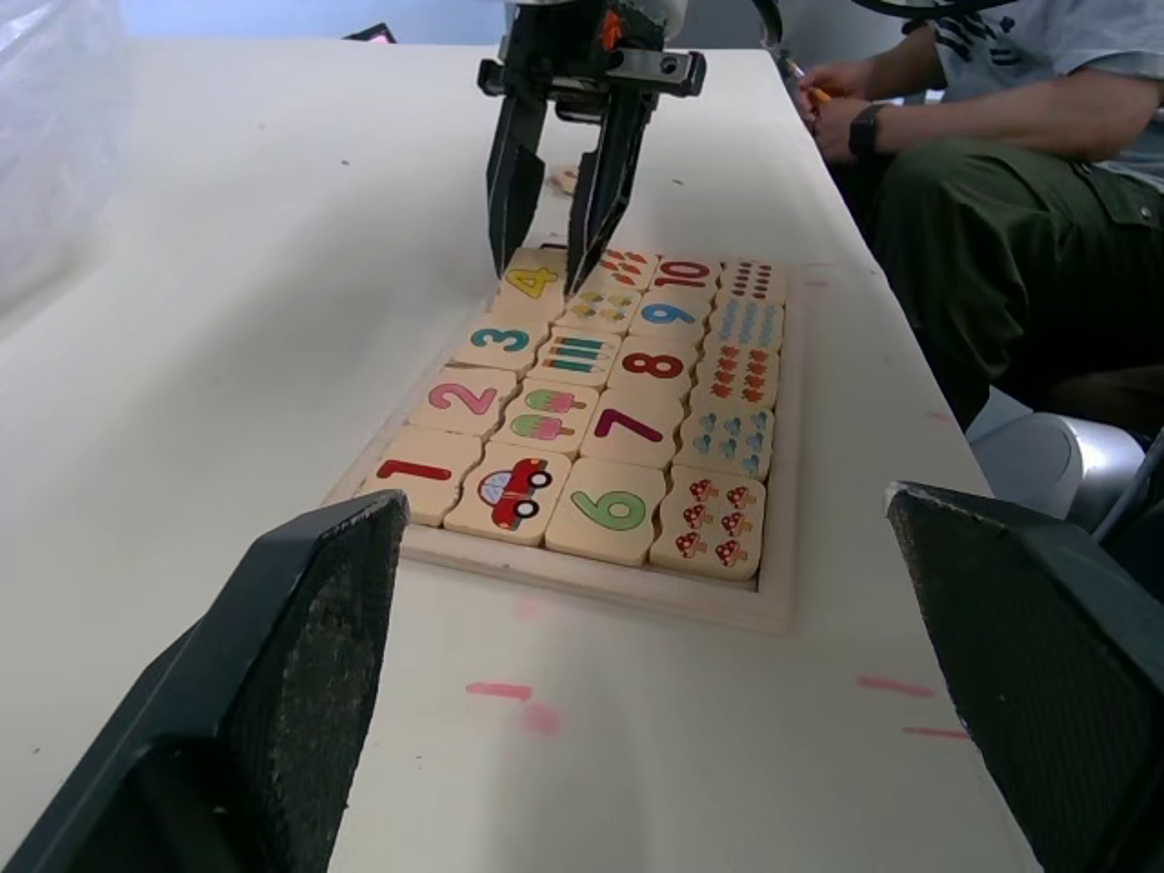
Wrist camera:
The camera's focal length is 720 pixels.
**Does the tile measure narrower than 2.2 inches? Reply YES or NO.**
YES.

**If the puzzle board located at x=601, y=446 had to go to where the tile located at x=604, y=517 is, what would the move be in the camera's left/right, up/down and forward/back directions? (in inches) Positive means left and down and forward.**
(0.0, 0.8, -0.9)

